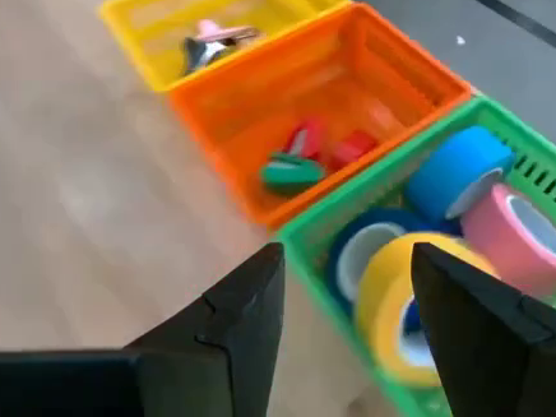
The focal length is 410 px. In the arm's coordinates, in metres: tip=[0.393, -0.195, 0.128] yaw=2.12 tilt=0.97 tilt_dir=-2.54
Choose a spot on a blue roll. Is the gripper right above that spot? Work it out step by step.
Blue roll: pixel (458, 167)
Where the gripper would land: (356, 338)
Gap right in the picture ≈ 0.057 m
Gap up in the picture ≈ 0.084 m
Picture right, in the arm's axes = (cos(yaw), sin(yaw)) = (cos(2.12), sin(2.12)) = (-0.522, 0.853)
Picture up, in the arm's axes = (-sin(yaw), cos(yaw)) = (-0.853, -0.522)
Move = gap right × picture right + gap up × picture up = 0.057 × (-0.522, 0.853) + 0.084 × (-0.853, -0.522) = (-0.101, 0.005) m
Goal = tip + move = (0.393, -0.195) + (-0.101, 0.005) = (0.292, -0.190) m
Distance to move = √((-0.101)² + 0.005²) = 0.101 m
Lined up (within 0.02 m)? 0.101 ≥ 0.02, so no
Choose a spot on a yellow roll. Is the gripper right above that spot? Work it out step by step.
Yellow roll: pixel (390, 296)
Where the gripper would land: (356, 338)
Gap right in the picture ≈ 0.013 m
Gap up in the picture ≈ 0.011 m
Picture right, in the arm's axes = (cos(yaw), sin(yaw)) = (cos(2.12), sin(2.12)) = (-0.522, 0.853)
Picture up, in the arm's axes = (-sin(yaw), cos(yaw)) = (-0.853, -0.522)
Move = gap right × picture right + gap up × picture up = 0.013 × (-0.522, 0.853) + 0.011 × (-0.853, -0.522) = (-0.016, 0.005) m
Goal = tip + move = (0.393, -0.195) + (-0.016, 0.005) = (0.377, -0.190) m
Distance to move = √((-0.016)² + 0.005²) = 0.017 m
Lined up (within 0.02 m)? 0.017 < 0.02, so yes
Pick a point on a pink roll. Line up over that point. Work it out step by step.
Pink roll: pixel (517, 241)
Where the gripper would land: (356, 338)
Gap right in the picture ≈ 0.079 m
Gap up in the picture ≈ 0.044 m
Picture right, in the arm's axes = (cos(yaw), sin(yaw)) = (cos(2.12), sin(2.12)) = (-0.522, 0.853)
Picture up, in the arm's axes = (-sin(yaw), cos(yaw)) = (-0.853, -0.522)
Move = gap right × picture right + gap up × picture up = 0.079 × (-0.522, 0.853) + 0.044 × (-0.853, -0.522) = (-0.079, 0.044) m
Goal = tip + move = (0.393, -0.195) + (-0.079, 0.044) = (0.314, -0.151) m
Distance to move = √((-0.079)² + 0.044²) = 0.090 m
Lined up before moving (within 0.02 m)? 0.090 ≥ 0.02, so no
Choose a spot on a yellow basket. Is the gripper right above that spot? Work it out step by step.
Yellow basket: pixel (154, 22)
Where the gripper would land: (356, 338)
Gap right in the picture ≈ -0.146 m
Gap up in the picture ≈ 0.246 m
Picture right, in the arm's axes = (cos(yaw), sin(yaw)) = (cos(2.12), sin(2.12)) = (-0.522, 0.853)
Picture up, in the arm's axes = (-sin(yaw), cos(yaw)) = (-0.853, -0.522)
Move = gap right × picture right + gap up × picture up = -0.146 × (-0.522, 0.853) + 0.246 × (-0.853, -0.522) = (-0.134, -0.253) m
Goal = tip + move = (0.393, -0.195) + (-0.134, -0.253) = (0.259, -0.448) m
Distance to move = √((-0.134)² + (-0.253)²) = 0.286 m
Lined up (within 0.02 m)? 0.286 ≥ 0.02, so no
